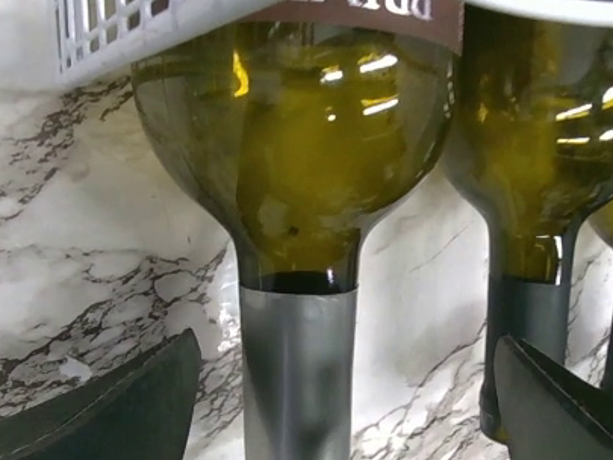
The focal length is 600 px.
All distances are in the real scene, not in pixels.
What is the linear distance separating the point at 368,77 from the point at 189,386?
0.271 feet

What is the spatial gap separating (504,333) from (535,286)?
19mm

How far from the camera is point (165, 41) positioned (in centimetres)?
8.1

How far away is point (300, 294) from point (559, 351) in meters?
0.106

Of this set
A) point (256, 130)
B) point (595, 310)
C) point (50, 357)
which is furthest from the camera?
point (595, 310)

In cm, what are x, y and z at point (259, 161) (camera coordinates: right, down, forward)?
(-0.9, -1.3, 11.9)

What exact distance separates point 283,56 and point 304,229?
3.6 cm

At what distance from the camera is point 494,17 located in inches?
6.52

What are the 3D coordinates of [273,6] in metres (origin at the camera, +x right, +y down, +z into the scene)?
(-0.005, -0.039, 0.108)

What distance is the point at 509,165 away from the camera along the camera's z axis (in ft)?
0.570

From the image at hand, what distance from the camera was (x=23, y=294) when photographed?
16.2 cm

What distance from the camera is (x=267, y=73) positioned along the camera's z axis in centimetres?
11.2

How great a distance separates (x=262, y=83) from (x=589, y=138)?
10.4 cm

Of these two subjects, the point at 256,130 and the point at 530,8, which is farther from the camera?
the point at 256,130

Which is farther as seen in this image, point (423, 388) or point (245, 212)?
point (423, 388)

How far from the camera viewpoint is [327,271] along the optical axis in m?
0.135

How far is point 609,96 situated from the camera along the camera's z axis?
16.3 cm

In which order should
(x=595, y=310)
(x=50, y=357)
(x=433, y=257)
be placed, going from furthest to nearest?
(x=595, y=310) > (x=433, y=257) > (x=50, y=357)

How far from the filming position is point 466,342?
9.79 inches

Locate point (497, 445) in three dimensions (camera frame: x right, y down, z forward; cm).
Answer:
(9.0, 10.2, 26.7)

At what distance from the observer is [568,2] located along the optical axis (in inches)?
3.71

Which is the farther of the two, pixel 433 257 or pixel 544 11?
pixel 433 257
